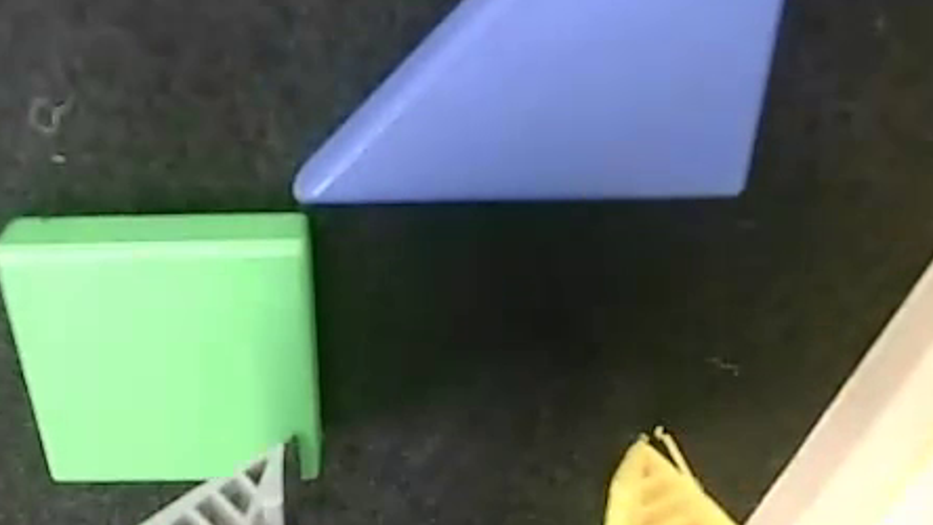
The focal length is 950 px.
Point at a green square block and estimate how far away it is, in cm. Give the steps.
Pixel: (164, 330)
Edge pixels: (20, 352), (314, 343)
Span in the image = sqrt((314 - 20)^2 + (352 - 343)^2) = 294 px
Actual span ≈ 3.5 cm
Depth = focal length * actual span / span in the image = 950 * 3.5 / 294 = 11.3 cm
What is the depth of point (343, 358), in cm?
12.3
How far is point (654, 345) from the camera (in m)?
0.121
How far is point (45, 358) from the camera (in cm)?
11.4
